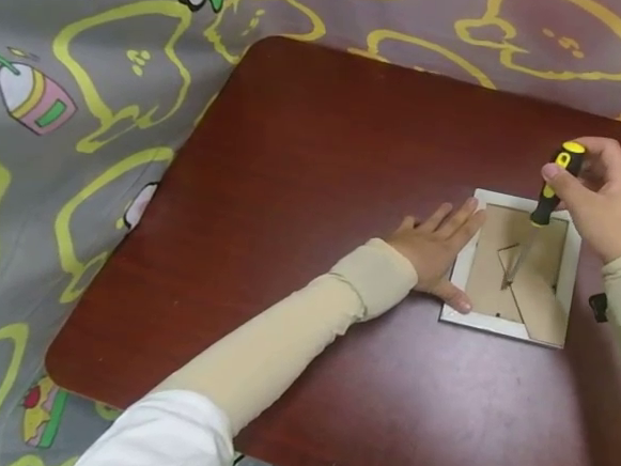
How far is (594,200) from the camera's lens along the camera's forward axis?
0.40 meters

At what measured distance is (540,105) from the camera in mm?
685

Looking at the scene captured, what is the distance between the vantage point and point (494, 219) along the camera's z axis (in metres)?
0.60

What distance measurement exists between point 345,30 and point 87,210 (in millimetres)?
421

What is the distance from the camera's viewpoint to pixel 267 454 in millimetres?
588

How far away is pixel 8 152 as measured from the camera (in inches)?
19.41

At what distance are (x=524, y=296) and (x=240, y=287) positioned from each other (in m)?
0.34

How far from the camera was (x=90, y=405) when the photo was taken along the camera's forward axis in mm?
730

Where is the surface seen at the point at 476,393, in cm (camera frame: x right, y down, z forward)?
(18.8, 20.4, 55.5)

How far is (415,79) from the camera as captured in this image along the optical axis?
2.433 feet

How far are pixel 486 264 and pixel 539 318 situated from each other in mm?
93

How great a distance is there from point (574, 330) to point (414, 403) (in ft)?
0.67

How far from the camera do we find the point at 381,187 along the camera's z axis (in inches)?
26.51

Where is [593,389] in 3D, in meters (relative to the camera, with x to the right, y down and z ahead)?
(0.320, 0.200, 0.531)

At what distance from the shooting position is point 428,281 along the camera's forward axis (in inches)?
20.93

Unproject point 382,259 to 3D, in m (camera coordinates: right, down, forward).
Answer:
(0.071, 0.030, 0.500)

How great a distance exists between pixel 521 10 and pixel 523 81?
13.4cm
